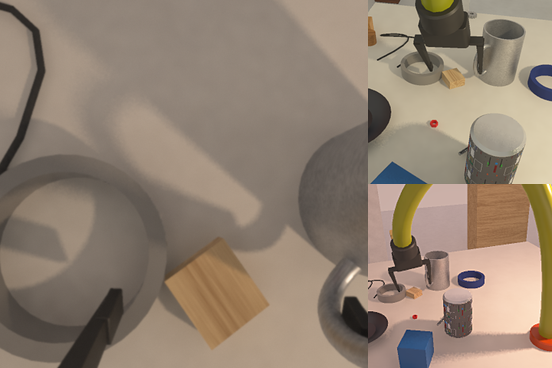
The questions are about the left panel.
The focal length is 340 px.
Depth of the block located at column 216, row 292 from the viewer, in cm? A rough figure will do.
17 centimetres
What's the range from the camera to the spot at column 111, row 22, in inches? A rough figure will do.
8 inches
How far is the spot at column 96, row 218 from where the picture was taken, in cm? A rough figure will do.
18 centimetres
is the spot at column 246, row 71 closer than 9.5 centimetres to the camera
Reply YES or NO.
NO
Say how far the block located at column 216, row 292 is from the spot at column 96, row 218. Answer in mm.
73 millimetres
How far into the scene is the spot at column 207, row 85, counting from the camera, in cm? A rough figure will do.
19 centimetres
